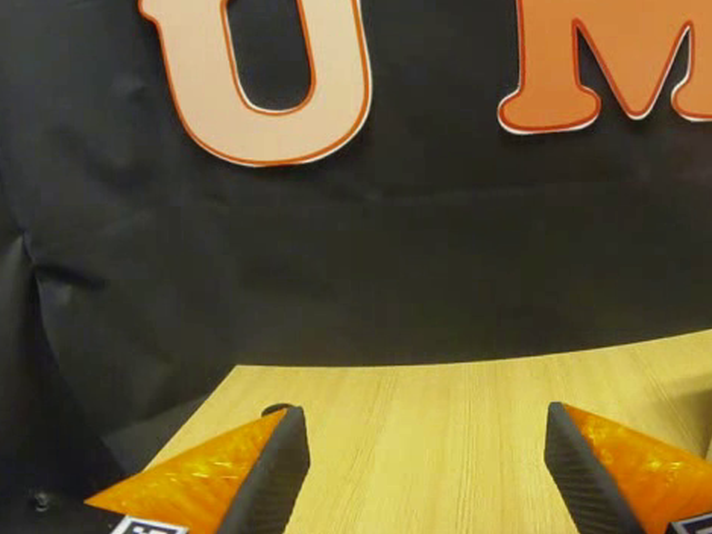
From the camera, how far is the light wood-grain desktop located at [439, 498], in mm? Around 413 mm.
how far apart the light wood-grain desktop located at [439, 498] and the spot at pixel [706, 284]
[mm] Around 438 mm.
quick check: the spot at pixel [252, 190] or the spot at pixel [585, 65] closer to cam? The spot at pixel [585, 65].
